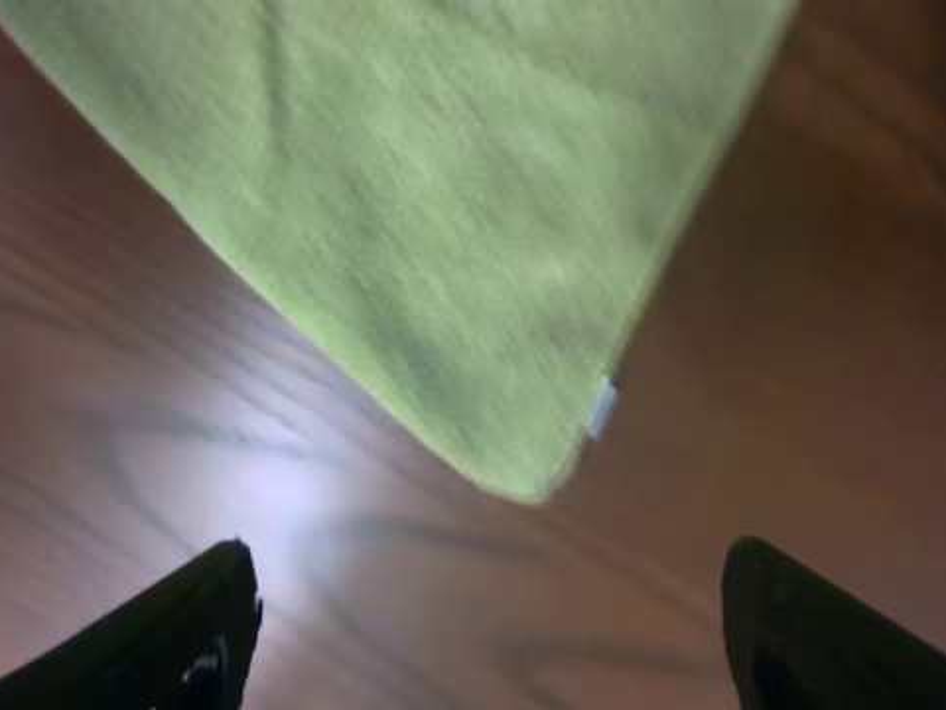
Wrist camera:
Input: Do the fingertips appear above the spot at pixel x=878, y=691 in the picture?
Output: yes
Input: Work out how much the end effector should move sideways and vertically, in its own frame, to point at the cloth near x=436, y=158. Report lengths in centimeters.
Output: 1.6 left, 4.0 up
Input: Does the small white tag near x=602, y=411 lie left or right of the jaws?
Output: right
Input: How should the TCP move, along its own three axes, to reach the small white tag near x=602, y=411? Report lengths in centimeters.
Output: 4.3 right, 4.5 down, 13.2 forward
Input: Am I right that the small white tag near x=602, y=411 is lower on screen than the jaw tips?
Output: no
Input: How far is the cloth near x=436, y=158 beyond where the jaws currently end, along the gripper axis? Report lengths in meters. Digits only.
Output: 0.155
